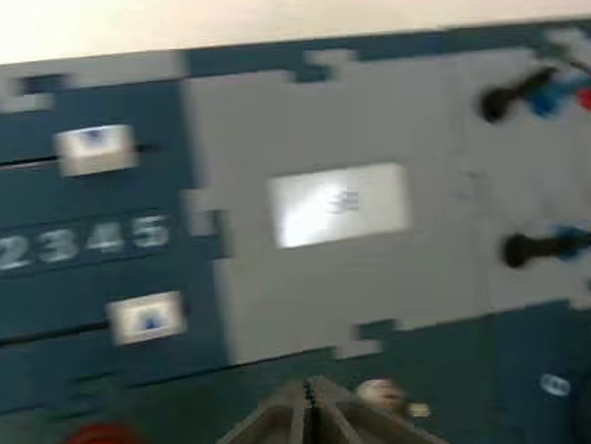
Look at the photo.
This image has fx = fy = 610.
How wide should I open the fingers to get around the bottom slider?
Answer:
Around 1.5 cm.
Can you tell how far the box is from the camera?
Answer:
Around 21.4 cm.
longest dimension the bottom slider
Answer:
Around 2.3 cm.
